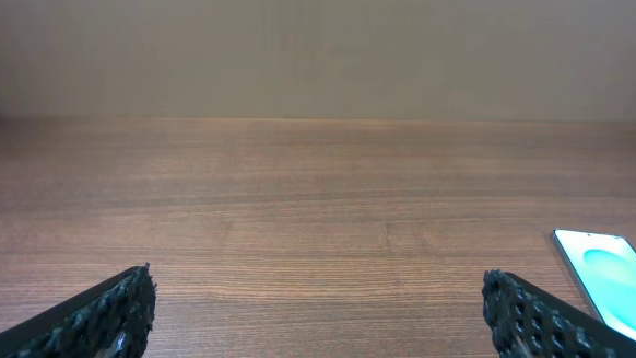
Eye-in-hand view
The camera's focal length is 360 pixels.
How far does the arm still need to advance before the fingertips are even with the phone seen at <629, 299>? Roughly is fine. 15 centimetres
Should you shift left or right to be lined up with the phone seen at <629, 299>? right
